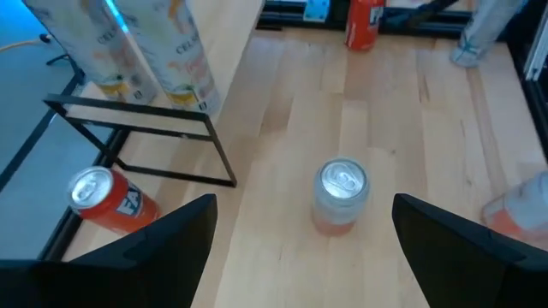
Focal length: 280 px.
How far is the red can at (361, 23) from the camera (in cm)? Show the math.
Physical size ~ 5.7 cm
Edges: (348, 21), (377, 26)
Size in pixels = sqrt((377 - 348)**2 + (26 - 21)**2) = 29 px
Depth = focal length * physical size / size in pixels = 280 * 5.7 / 29 = 55.0 cm
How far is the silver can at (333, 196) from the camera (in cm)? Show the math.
Physical size ~ 5.7 cm
Edges: (315, 195), (366, 198)
Size in pixels = sqrt((366 - 315)**2 + (198 - 195)**2) = 51 px
Depth = focal length * physical size / size in pixels = 280 * 5.7 / 51 = 31.3 cm
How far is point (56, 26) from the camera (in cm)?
24.1
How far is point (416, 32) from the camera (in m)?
0.60
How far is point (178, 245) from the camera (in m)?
0.08
